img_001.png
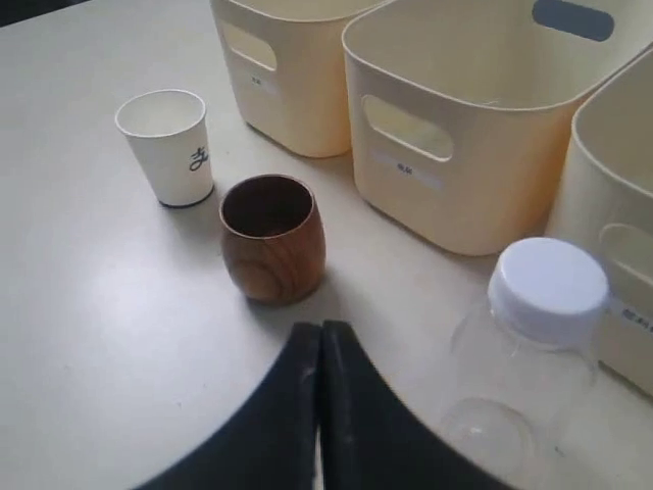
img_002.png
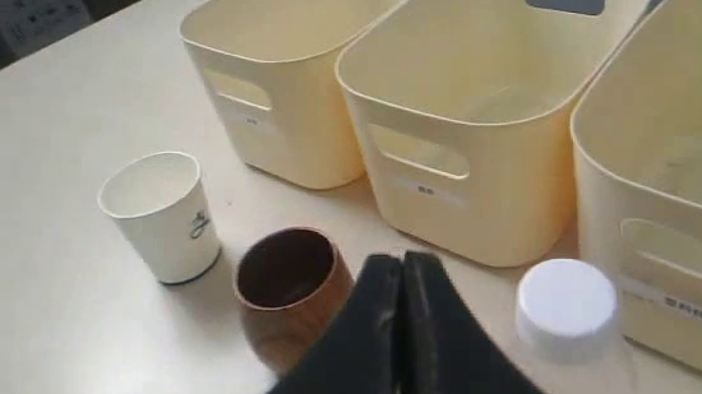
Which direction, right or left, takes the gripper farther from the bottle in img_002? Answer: left
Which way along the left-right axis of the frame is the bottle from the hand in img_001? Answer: right
